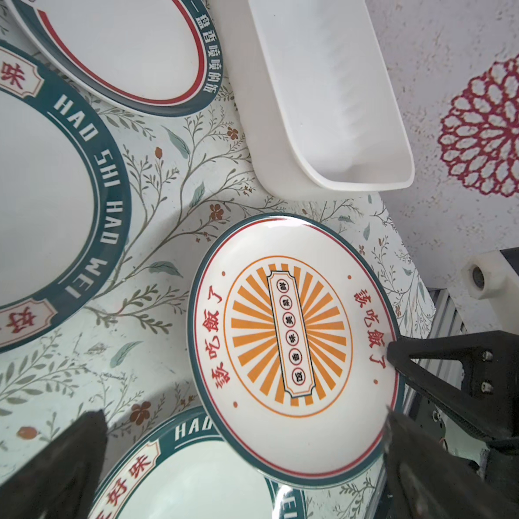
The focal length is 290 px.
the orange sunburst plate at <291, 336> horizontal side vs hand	right
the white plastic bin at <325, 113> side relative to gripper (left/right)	right
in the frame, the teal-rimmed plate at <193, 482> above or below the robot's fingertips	below
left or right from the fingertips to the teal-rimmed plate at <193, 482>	left
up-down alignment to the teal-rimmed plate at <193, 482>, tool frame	down 14.1 centimeters
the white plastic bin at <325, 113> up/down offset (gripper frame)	up 7.4 centimeters
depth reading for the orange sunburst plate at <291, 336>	22.9 centimeters
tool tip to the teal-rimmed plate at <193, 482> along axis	5.8 centimeters
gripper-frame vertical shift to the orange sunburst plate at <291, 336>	down 6.5 centimeters
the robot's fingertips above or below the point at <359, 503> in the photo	above
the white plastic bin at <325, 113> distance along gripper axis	38.4 centimeters
